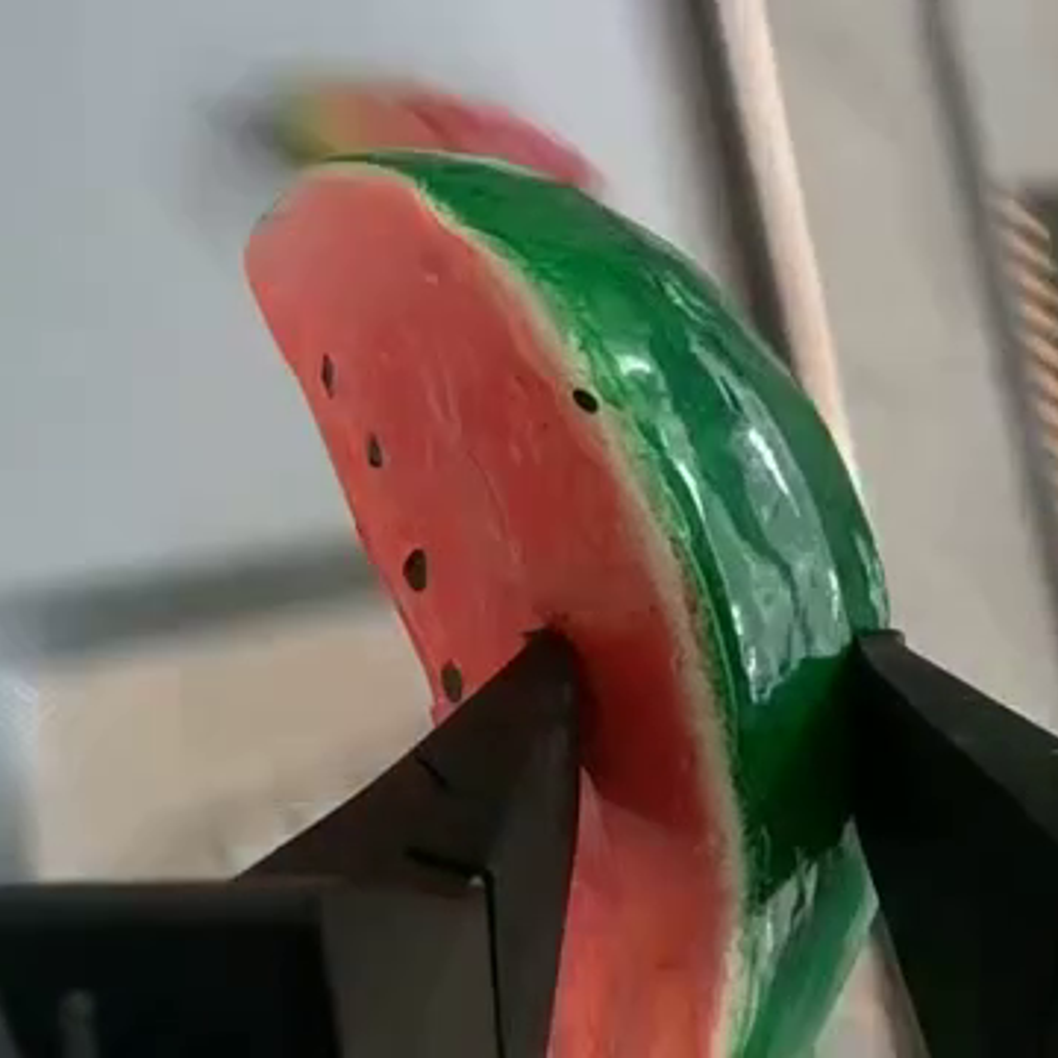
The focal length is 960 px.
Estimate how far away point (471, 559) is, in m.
0.11
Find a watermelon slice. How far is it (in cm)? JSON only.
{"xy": [586, 456], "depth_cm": 9.1}
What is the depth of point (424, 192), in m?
0.10
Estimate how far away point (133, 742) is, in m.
0.32
